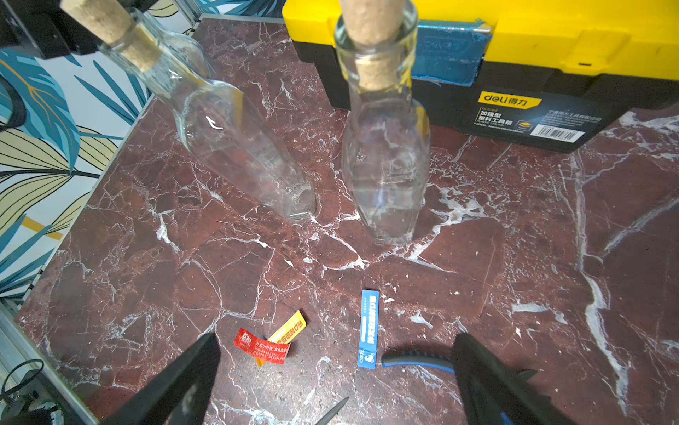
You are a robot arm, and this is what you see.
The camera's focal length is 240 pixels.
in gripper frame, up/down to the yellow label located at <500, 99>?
In the wrist camera image, the vertical offset of the yellow label located at <500, 99> from the gripper's pointing line is 7.2 centimetres up.
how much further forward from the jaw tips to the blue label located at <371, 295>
Measured along the approach axis, the fingertips are short of the blue label located at <371, 295> by 16.1 centimetres.
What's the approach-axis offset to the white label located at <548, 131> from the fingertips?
Measured along the approach axis, the fingertips are short of the white label located at <548, 131> by 21.5 centimetres.
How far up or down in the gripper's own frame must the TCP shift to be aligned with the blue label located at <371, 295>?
For the arm to point straight at the blue label located at <371, 295>, its up/down shift in the gripper's own frame is 13.6 centimetres down.
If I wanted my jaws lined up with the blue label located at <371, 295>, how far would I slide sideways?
Centering the tool tip on the blue label located at <371, 295> calls for a sideways translation of 4.6 centimetres to the right.
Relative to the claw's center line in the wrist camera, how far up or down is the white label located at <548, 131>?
In the wrist camera image, the vertical offset of the white label located at <548, 131> from the gripper's pointing line is 4.1 centimetres up.
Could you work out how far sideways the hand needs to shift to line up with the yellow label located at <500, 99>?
Compared with the fingertips, the yellow label located at <500, 99> sits off to the side by 17.8 centimetres to the right.
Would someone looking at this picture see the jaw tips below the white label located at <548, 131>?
Yes.
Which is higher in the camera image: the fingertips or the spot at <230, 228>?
The spot at <230, 228> is higher in the camera image.
